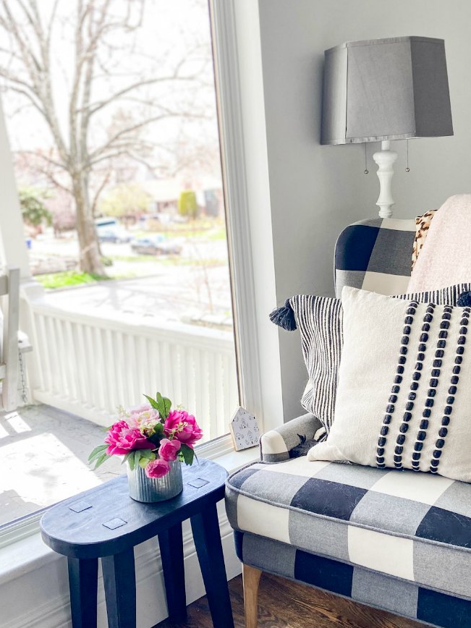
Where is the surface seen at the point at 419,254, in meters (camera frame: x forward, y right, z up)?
(1.99, 0.49, 0.16)

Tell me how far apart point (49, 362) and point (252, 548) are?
72 centimetres

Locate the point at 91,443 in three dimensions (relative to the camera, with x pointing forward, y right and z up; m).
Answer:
(2.08, -0.40, -0.36)

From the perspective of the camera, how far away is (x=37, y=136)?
7.10 ft

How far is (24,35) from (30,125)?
231 millimetres

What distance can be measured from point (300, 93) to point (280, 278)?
529mm

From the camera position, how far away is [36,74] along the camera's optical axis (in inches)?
84.7

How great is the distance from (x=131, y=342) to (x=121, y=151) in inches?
24.8

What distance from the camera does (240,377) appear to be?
2.31 meters

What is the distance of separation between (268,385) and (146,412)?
646mm

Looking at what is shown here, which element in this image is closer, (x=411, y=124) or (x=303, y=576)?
(x=303, y=576)

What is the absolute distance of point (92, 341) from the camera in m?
2.18

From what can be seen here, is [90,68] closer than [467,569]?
No

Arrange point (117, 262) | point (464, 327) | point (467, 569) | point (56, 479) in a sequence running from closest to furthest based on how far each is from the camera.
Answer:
point (467, 569) < point (464, 327) < point (56, 479) < point (117, 262)

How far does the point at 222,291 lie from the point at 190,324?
0.52 ft

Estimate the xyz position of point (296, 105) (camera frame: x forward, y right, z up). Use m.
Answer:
(2.18, 0.18, 0.59)

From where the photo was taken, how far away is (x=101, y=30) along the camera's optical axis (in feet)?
7.77

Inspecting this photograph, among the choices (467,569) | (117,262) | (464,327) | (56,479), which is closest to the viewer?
(467,569)

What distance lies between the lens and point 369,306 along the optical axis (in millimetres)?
1761

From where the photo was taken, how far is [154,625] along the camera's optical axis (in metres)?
1.98

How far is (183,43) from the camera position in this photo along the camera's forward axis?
2.32 metres

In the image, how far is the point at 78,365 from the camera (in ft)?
6.93
